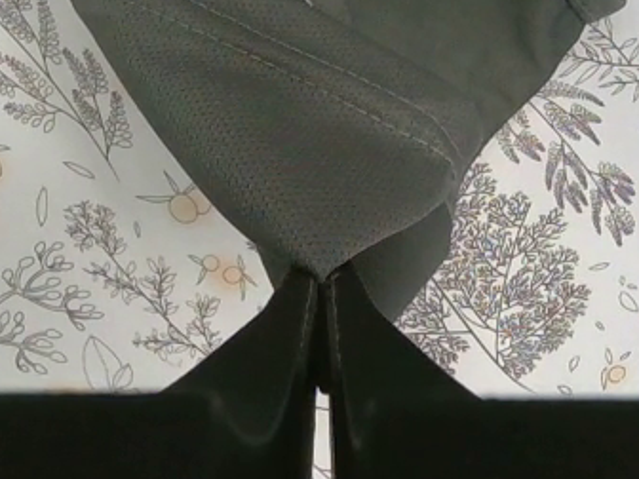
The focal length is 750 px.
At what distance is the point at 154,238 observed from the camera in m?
0.26

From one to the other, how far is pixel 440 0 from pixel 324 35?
83mm

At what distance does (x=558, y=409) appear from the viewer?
34mm

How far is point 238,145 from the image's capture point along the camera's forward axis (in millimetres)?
154

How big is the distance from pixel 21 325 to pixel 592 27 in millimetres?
225

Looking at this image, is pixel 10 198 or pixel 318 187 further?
pixel 10 198

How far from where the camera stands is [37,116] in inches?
9.52

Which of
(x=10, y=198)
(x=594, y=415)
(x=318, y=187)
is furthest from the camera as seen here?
(x=10, y=198)

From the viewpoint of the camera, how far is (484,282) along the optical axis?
0.28 meters

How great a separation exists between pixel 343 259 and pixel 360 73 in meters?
0.04

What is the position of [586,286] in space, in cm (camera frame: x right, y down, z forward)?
(10.1, 1.7, 28.4)

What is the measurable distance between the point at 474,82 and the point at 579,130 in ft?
0.15

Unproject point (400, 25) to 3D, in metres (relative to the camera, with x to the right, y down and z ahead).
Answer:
(0.026, -0.068, 0.234)

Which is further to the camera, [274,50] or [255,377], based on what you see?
[274,50]

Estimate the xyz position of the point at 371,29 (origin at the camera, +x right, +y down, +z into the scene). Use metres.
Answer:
(0.017, -0.067, 0.233)

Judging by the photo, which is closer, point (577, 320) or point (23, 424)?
point (23, 424)

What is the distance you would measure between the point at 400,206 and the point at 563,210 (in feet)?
0.44

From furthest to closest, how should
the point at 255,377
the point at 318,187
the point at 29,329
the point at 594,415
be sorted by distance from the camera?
the point at 29,329
the point at 318,187
the point at 255,377
the point at 594,415

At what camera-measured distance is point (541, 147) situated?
0.26m

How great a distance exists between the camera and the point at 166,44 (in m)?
0.16

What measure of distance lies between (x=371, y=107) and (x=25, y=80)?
13.3 cm

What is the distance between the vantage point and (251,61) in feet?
0.52

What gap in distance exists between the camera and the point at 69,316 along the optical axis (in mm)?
272
